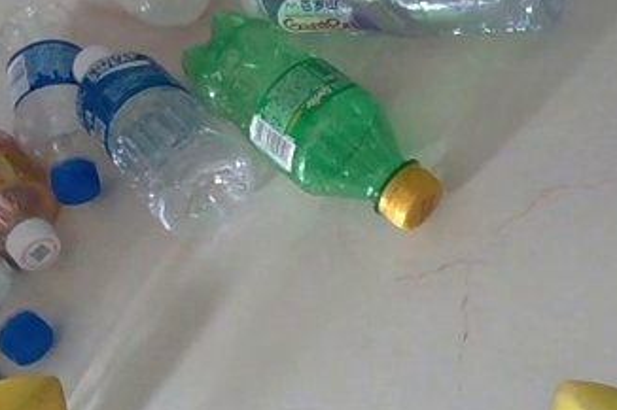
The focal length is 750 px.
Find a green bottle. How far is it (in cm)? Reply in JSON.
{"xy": [315, 121], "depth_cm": 36.2}
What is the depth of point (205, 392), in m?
0.406
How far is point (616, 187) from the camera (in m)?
0.328
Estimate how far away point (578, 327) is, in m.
0.317
